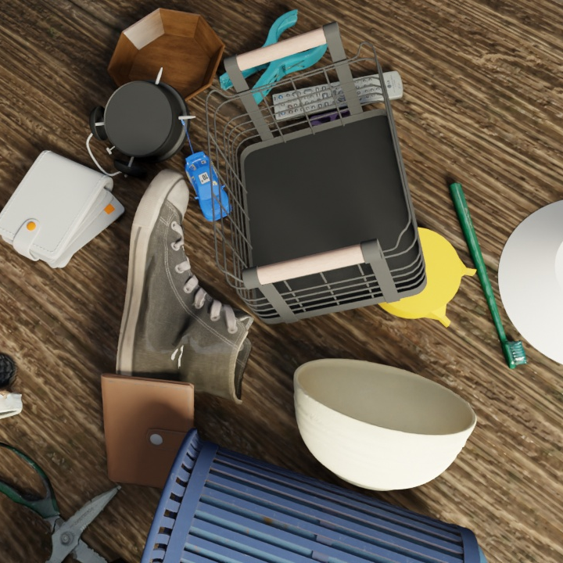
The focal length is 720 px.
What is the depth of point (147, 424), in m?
0.655
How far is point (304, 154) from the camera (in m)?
0.589
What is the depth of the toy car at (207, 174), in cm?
74.6
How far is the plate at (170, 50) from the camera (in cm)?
81.4
